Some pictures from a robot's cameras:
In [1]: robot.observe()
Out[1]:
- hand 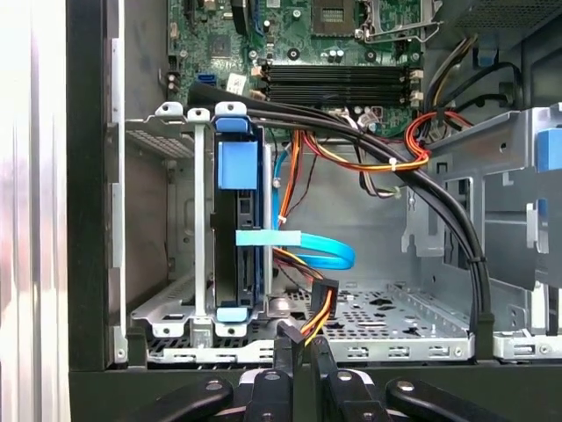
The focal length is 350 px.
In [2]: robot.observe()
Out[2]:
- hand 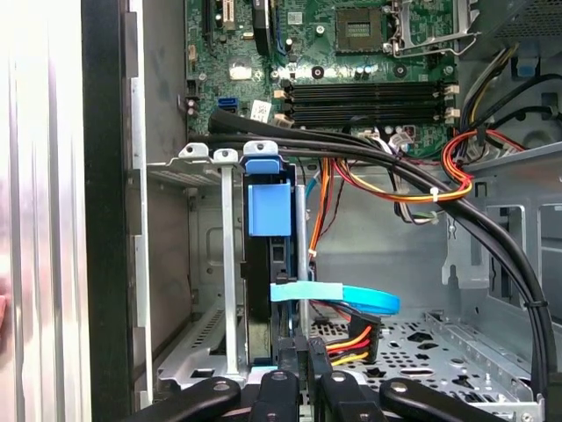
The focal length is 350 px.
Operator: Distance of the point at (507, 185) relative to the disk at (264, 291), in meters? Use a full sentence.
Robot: Going straight from the disk at (264, 291) to the point at (507, 185) covers 0.193 m.
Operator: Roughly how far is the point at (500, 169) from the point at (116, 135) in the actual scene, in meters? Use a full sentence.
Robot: The 3D distance between the point at (500, 169) and the point at (116, 135) comes to 0.256 m.
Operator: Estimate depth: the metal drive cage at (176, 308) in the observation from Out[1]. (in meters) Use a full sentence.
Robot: The camera sees the metal drive cage at (176, 308) in the observation from Out[1] at a depth of 0.222 m.
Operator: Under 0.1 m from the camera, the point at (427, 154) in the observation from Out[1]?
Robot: no
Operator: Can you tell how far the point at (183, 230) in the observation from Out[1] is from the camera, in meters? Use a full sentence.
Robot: Looking through the camera, the point at (183, 230) in the observation from Out[1] is about 0.345 m away.
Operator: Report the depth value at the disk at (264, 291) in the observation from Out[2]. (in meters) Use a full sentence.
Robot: Seen from the camera, the disk at (264, 291) in the observation from Out[2] lies at a depth of 0.180 m.
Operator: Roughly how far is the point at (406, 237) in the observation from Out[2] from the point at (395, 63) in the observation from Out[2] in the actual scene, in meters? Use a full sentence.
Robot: A string stretched from the point at (406, 237) in the observation from Out[2] to the point at (395, 63) in the observation from Out[2] would measure 0.161 m.
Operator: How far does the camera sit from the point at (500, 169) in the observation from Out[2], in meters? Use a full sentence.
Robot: The camera is separated from the point at (500, 169) in the observation from Out[2] by 0.253 m.
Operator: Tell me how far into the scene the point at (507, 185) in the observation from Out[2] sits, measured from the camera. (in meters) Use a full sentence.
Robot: The point at (507, 185) in the observation from Out[2] has a depth from the camera of 0.247 m.
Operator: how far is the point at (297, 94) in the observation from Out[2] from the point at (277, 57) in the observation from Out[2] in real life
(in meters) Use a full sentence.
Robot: Measured point to point, the point at (277, 57) in the observation from Out[2] and the point at (297, 94) in the observation from Out[2] are 0.042 m apart.
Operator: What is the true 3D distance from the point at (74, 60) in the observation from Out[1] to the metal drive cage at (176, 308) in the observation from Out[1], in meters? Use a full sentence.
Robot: The real-world distance between the point at (74, 60) in the observation from Out[1] and the metal drive cage at (176, 308) in the observation from Out[1] is approximately 0.151 m.
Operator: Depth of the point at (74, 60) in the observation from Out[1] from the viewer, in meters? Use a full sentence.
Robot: The point at (74, 60) in the observation from Out[1] lies at roughly 0.175 m from the camera.
